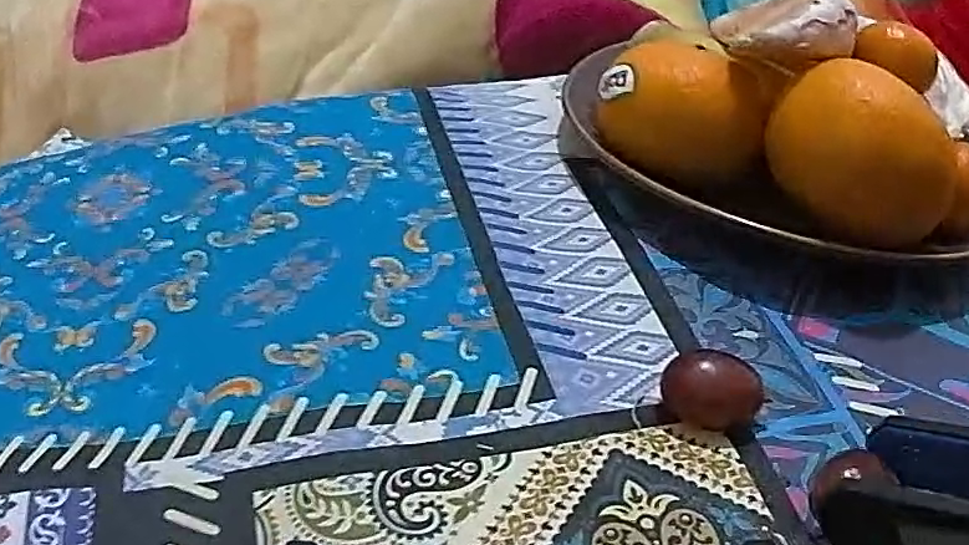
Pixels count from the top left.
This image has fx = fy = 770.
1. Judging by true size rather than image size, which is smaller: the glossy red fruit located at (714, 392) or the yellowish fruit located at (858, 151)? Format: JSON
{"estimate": "glossy red fruit"}
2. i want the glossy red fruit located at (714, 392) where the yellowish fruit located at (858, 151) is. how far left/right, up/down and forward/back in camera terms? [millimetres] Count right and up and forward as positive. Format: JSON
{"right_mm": 51, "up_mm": 70, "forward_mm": 20}
